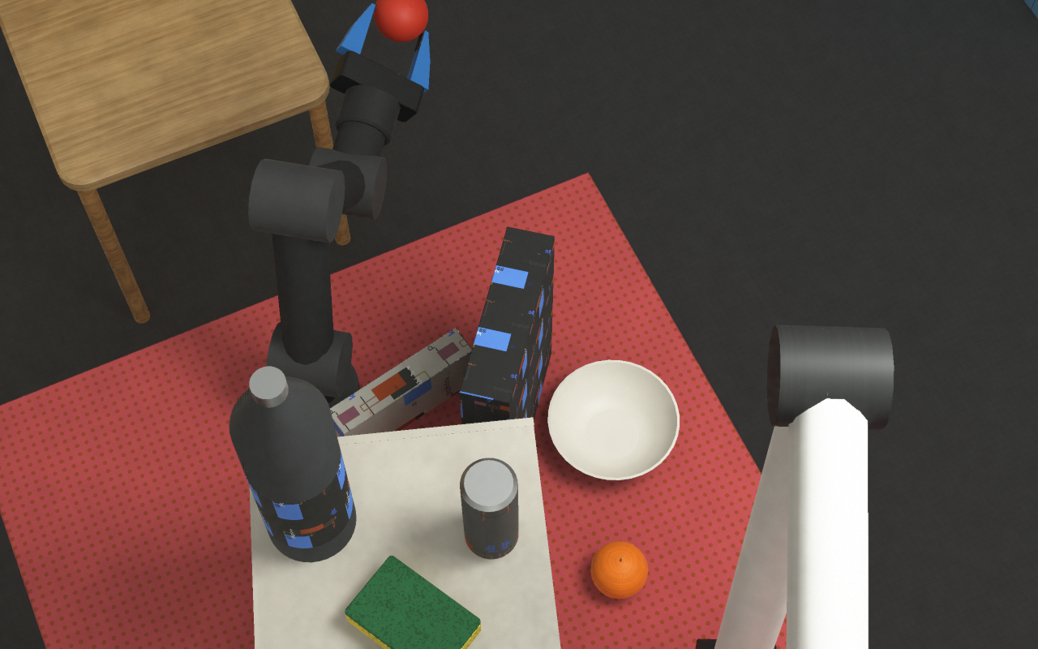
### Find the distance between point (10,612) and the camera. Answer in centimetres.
265 centimetres

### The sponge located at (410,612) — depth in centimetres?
155 centimetres

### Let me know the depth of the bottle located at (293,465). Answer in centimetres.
140 centimetres

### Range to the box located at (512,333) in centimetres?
173 centimetres

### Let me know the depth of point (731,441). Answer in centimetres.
198 centimetres

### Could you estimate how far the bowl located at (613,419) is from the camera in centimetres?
199 centimetres

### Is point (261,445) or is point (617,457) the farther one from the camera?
Point (617,457)

